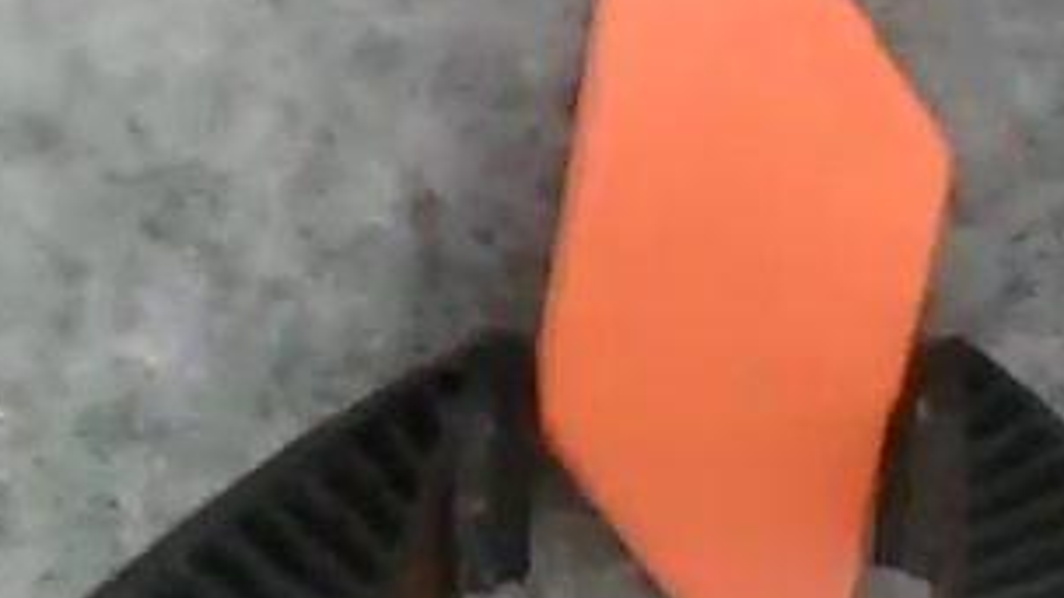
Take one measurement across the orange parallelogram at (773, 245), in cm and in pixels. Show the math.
Physical span ≈ 3.0 cm
Edges: (560, 211), (933, 272)
Span in pixels = √((933 − 560)² + (272 − 211)²) = 378 px
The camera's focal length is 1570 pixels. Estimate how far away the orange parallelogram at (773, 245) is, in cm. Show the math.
Distance from the camera = focal length × physical span / span in pixels = 1570 × 3.0 / 378 = 12.5 cm
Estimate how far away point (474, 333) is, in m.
0.12
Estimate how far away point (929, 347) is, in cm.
12.8
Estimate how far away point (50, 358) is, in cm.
11.9
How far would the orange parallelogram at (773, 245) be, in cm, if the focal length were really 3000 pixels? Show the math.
Distance from the camera = focal length × physical span / span in pixels = 3000 × 3.0 / 378 = 23.8 cm
